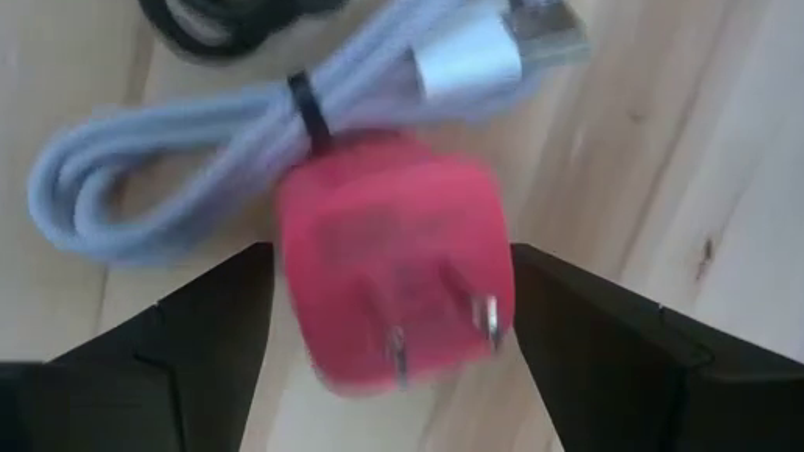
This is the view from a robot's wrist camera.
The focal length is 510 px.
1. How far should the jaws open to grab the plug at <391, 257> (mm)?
33
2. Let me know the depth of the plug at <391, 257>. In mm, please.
73
